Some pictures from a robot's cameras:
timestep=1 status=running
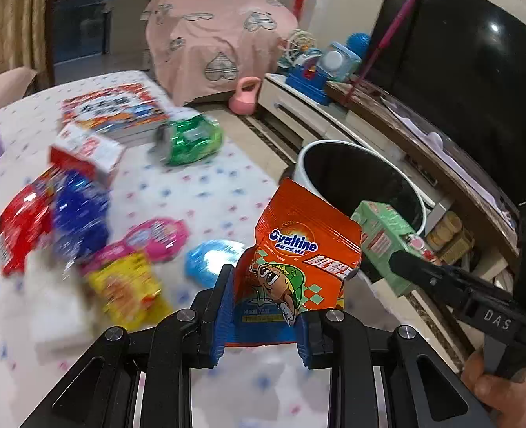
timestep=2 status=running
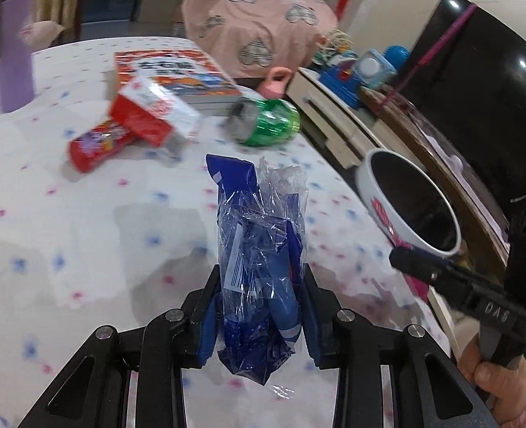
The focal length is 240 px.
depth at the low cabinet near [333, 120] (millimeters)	1137
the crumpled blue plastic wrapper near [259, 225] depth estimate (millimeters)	98
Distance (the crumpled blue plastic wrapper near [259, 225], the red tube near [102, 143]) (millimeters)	175
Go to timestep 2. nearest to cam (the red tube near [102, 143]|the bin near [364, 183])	red tube
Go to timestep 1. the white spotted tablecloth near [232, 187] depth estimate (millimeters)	282
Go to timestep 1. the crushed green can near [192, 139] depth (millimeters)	282
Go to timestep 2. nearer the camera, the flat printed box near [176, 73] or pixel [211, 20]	flat printed box near [176, 73]
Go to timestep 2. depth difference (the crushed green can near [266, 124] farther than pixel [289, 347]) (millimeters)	175
